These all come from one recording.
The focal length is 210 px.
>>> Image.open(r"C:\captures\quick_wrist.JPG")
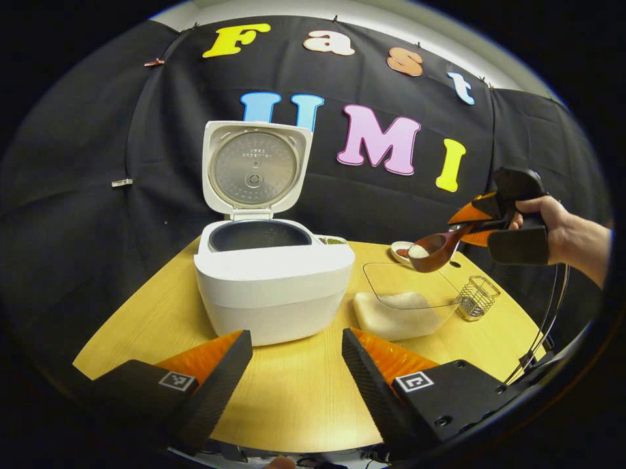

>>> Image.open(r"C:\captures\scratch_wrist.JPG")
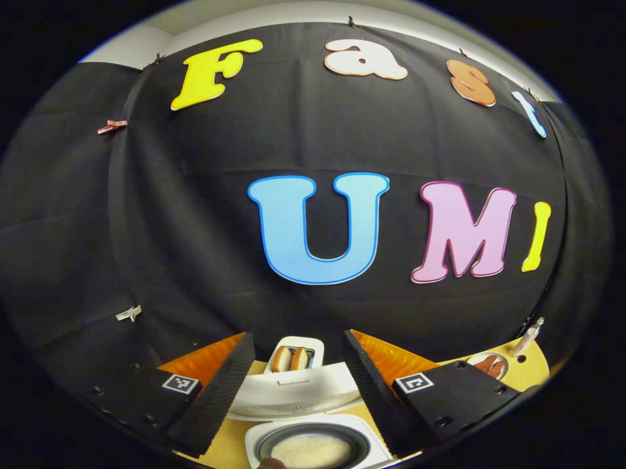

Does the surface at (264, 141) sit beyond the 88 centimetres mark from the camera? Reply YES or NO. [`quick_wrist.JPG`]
NO.
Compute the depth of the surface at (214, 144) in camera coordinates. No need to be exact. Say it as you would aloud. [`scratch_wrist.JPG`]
Forty-six centimetres.
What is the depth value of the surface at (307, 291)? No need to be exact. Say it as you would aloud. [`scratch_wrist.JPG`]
Fifty-four centimetres.
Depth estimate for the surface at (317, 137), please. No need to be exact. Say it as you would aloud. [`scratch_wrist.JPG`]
Forty-five centimetres.
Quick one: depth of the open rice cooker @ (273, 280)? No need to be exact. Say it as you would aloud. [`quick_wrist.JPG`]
Twenty-four centimetres.
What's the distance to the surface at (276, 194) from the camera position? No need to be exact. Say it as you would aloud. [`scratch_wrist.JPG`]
Forty-nine centimetres.
